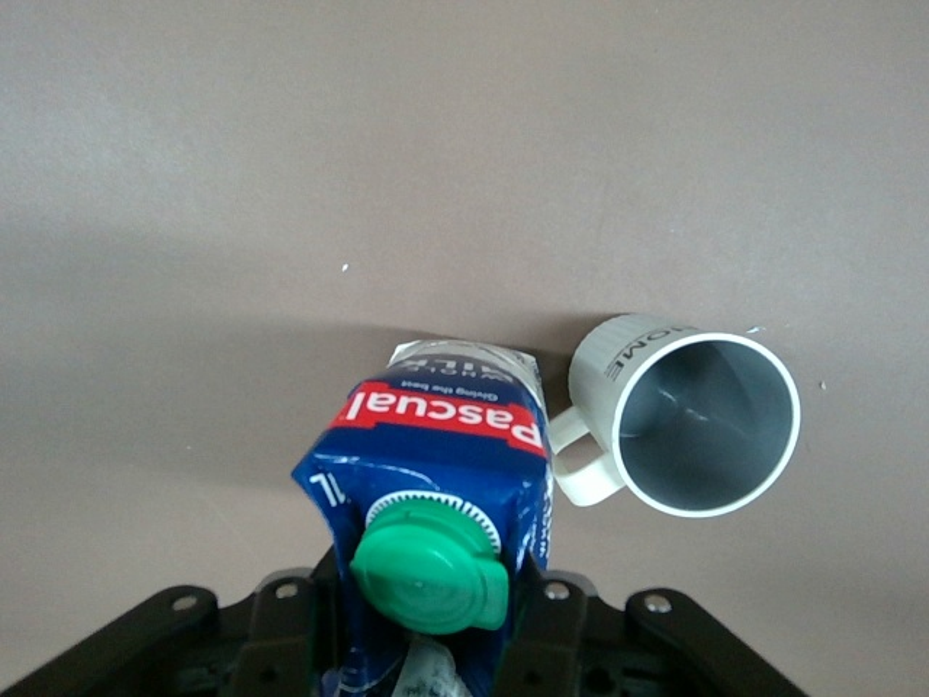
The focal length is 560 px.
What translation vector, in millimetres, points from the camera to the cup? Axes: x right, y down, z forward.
(123, 34, 311)
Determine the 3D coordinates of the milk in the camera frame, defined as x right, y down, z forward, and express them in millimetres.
(-8, 31, 123)
